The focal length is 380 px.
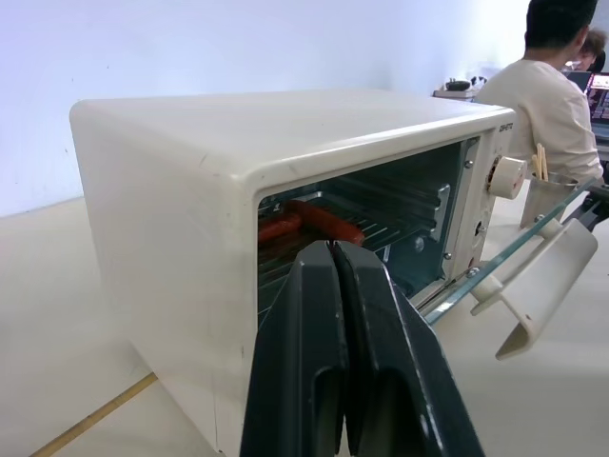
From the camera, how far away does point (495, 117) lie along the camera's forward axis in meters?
0.276

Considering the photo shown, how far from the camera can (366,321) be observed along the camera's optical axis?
0.209ft

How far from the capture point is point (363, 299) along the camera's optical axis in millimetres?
68

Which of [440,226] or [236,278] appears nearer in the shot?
[236,278]

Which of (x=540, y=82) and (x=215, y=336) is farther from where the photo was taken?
(x=540, y=82)

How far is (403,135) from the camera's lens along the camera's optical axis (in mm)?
196

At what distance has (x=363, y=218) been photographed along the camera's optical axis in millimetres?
380

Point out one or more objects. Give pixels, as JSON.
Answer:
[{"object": "seated person", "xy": [547, 106]}, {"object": "sausage tray", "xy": [284, 246]}]

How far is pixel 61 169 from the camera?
516 mm

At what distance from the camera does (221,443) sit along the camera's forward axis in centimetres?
20.1

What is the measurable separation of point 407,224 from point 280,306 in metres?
0.294

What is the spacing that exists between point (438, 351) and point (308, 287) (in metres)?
0.025

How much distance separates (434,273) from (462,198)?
75 mm

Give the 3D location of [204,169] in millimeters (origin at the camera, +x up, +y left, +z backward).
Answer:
(22, 37, -138)

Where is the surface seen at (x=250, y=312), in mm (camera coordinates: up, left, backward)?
(-33, 21, -149)

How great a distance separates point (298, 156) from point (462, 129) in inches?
5.86

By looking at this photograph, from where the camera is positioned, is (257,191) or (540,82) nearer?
(257,191)

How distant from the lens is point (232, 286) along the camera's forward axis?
0.145 metres
